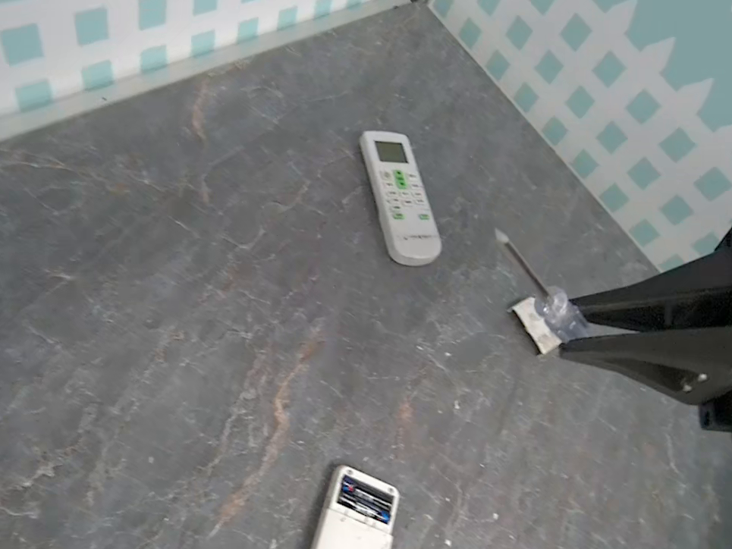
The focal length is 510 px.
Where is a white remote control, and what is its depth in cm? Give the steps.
Location: (405, 214)
Edges: (383, 131), (419, 265)
Size in the image = √((419 − 383)² + (265 − 131)²) = 139 px
Actual size ≈ 15.1 cm
Depth = focal length × actual size ÷ size in the image = 510 × 15.1 ÷ 139 = 55.4 cm
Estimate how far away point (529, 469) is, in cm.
47.2
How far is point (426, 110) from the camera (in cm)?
61.7
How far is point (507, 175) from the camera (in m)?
0.62
